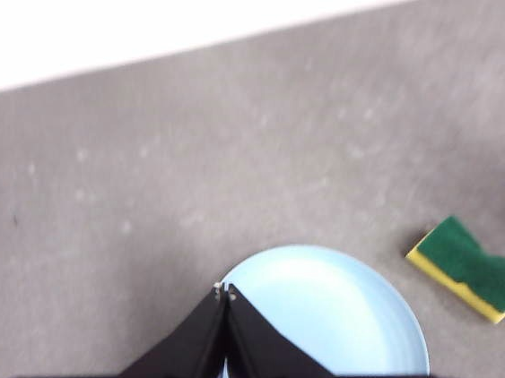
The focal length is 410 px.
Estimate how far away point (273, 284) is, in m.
0.425
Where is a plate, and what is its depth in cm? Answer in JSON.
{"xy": [335, 313], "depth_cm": 40.6}
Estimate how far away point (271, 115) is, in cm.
61.4
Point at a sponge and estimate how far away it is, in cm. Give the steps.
Pixel: (460, 267)
Edges: (451, 291), (484, 250)
Apparent span = sqrt((484 - 451)^2 + (291 - 250)^2) = 53 px
Physical span: about 5.4 cm
Depth = focal length * physical span / apparent span = 410 * 5.4 / 53 = 41.8 cm
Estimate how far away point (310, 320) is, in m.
0.402
